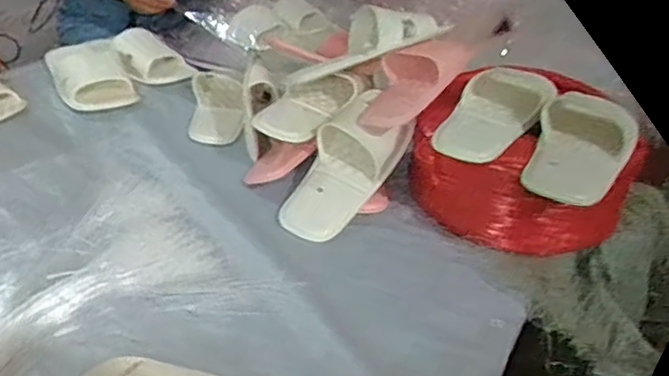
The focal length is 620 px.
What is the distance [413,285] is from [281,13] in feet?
2.36

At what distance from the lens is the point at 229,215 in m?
0.80

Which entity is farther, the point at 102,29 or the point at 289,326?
the point at 102,29

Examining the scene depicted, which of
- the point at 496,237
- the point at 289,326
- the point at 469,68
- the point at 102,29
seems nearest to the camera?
the point at 289,326

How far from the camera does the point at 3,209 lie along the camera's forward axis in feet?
2.58

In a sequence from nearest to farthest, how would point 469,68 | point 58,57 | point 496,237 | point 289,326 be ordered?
point 289,326, point 496,237, point 469,68, point 58,57

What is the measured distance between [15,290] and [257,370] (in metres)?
0.28

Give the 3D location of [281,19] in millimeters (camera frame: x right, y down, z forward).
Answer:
(-107, -340, 1250)

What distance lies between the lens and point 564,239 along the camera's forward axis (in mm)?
763

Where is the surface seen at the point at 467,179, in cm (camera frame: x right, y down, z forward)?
(16.1, -1.1, 75.1)

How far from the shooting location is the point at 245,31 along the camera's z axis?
128.5cm

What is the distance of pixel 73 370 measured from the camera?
59.9 centimetres

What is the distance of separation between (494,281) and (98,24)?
3.720ft

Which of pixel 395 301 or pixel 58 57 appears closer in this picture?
pixel 395 301

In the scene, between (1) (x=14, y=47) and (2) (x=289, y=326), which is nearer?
(2) (x=289, y=326)

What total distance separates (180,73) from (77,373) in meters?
0.65

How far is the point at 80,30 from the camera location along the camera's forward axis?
1433 mm

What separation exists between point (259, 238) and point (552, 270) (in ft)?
1.20

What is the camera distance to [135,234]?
75.2 cm

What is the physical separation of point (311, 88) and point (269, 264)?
0.998ft

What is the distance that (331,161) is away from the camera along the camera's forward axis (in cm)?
84.5

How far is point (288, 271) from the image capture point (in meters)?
0.72

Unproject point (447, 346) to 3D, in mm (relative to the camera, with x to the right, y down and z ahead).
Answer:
(118, 167, 651)
